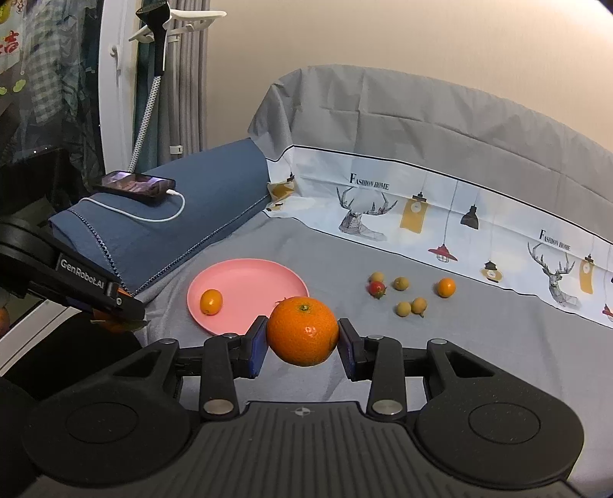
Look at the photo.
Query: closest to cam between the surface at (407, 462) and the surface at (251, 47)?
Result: the surface at (407, 462)
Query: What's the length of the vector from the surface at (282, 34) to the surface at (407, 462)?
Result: 114.3 cm
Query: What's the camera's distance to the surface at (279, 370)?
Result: 36.5 cm
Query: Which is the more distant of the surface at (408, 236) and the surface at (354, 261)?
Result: the surface at (408, 236)
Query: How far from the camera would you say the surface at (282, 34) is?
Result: 80.6 cm
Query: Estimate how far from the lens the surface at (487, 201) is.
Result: 66.9 cm
